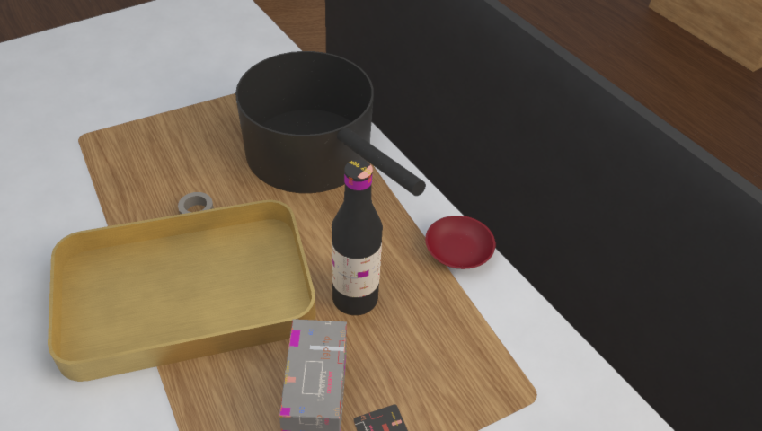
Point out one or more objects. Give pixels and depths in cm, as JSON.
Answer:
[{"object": "bowl", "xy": [460, 241], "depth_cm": 99.8}, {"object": "pot", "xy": [310, 109], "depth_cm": 117.9}]

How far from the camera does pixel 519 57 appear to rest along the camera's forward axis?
114.7 centimetres

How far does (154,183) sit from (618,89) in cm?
69.1

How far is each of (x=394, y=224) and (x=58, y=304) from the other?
17.85 inches

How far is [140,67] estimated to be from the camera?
1247 mm

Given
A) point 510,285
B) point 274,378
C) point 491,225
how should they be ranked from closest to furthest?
point 274,378
point 510,285
point 491,225

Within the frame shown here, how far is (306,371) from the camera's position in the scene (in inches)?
30.20

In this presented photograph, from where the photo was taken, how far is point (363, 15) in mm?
1523

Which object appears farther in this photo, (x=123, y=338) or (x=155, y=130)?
(x=155, y=130)

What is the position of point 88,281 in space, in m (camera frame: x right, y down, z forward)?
(-0.381, 0.086, 0.926)

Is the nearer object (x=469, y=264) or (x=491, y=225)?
(x=469, y=264)

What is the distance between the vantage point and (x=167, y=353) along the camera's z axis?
83.6 centimetres

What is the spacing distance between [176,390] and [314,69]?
54.1 centimetres

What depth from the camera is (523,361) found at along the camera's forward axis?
87.8 centimetres

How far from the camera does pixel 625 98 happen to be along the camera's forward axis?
1.004 metres

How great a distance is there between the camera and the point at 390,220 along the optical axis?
1025mm

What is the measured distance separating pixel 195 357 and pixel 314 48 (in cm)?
116.0

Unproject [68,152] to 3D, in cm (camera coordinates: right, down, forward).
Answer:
(-48.1, -9.8, 109.6)
